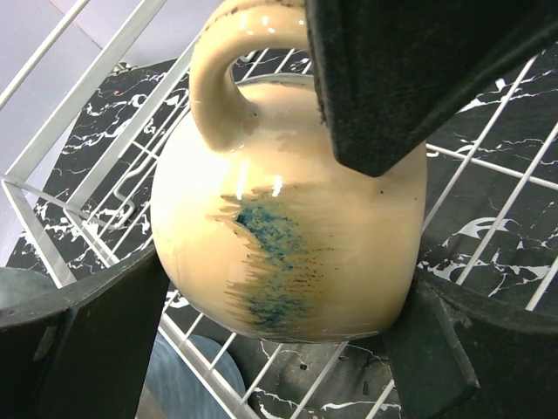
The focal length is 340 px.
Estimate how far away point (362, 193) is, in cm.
8.6
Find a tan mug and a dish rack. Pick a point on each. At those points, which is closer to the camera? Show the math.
Tan mug: at (289, 246), depth ≈ 8.9 cm
Dish rack: at (82, 213), depth ≈ 31.3 cm
Comparison: 8.9 < 31.3
Closer: tan mug
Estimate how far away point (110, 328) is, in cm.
9.9
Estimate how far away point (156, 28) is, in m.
0.474
